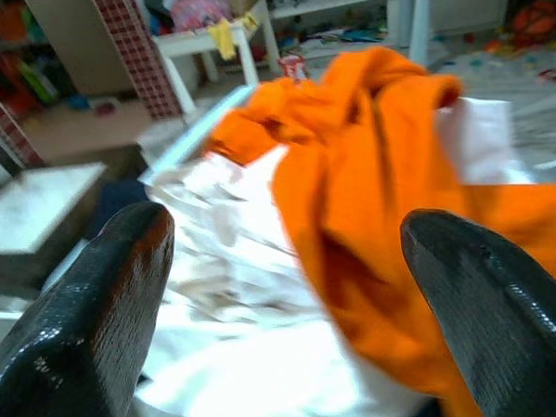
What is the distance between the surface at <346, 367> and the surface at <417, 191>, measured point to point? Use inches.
3.5in.
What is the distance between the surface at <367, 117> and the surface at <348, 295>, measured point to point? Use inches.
3.4in.
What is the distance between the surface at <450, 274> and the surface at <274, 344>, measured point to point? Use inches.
5.4in.
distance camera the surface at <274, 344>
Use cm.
20.1cm.
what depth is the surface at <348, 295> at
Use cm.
16.2cm.
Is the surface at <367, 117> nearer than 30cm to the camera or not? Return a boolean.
True
